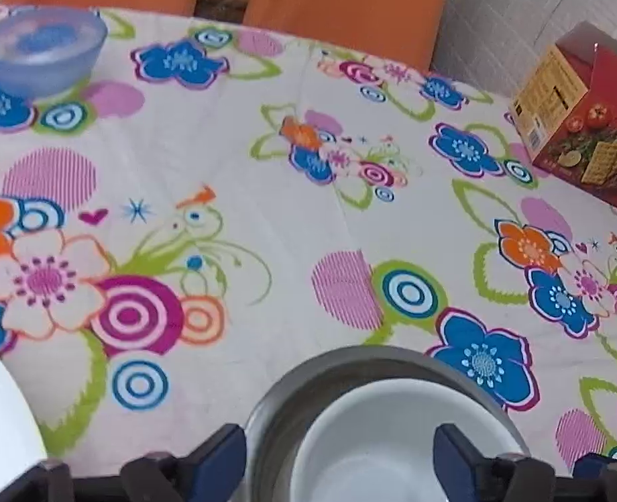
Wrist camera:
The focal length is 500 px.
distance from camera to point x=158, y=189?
30.2 cm

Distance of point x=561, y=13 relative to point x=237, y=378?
86.7 cm

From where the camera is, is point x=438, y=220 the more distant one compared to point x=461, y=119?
Nope

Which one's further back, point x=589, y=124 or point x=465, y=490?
Point x=589, y=124

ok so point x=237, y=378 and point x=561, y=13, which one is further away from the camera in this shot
Point x=561, y=13

